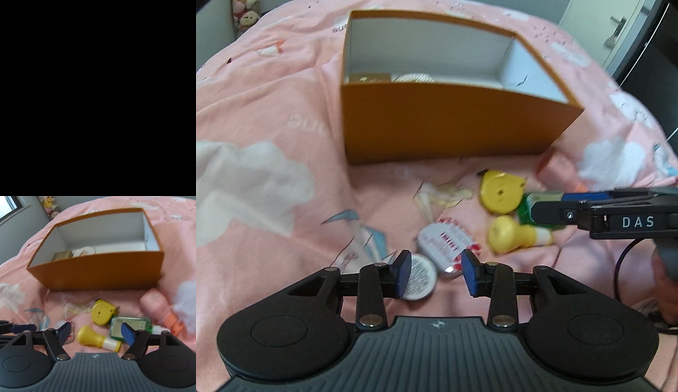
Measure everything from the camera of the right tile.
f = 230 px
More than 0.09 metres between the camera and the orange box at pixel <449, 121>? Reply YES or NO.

YES.

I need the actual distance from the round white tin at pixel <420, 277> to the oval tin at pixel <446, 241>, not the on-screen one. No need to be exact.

0.05 metres.

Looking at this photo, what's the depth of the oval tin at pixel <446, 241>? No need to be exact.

0.22 metres.

